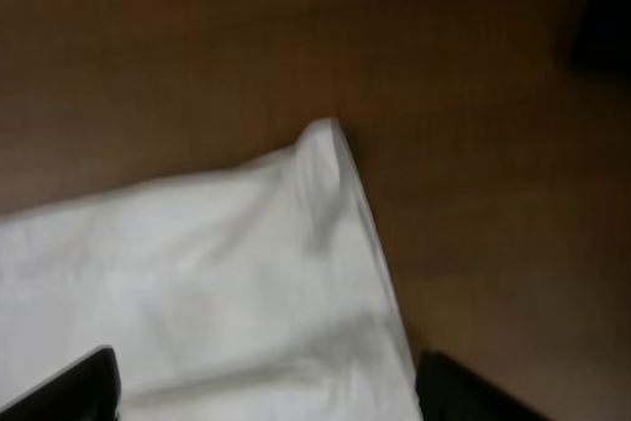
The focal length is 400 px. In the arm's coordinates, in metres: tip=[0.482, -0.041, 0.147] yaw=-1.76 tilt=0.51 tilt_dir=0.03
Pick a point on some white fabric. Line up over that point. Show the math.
White fabric: pixel (210, 270)
Spot straight below the gripper: (308, 293)
Offset right in the picture ≈ -0.064 m
Offset up in the picture ≈ 0.013 m
Picture right, in the arm's axes = (cos(yaw), sin(yaw)) = (cos(-1.76), sin(-1.76)) = (-0.188, -0.982)
Picture up, in the arm's axes = (-sin(yaw), cos(yaw)) = (0.982, -0.188)
Move = offset right × picture right + offset up × picture up = -0.064 × (-0.188, -0.982) + 0.013 × (0.982, -0.188) = (0.025, 0.060) m
New position = tip + move = (0.482, -0.041) + (0.025, 0.060) = (0.507, 0.019) m
Distance to move = √(0.025² + 0.060²) = 0.065 m
Lined up before moving (within 0.02 m)? 0.065 ≥ 0.02, so no
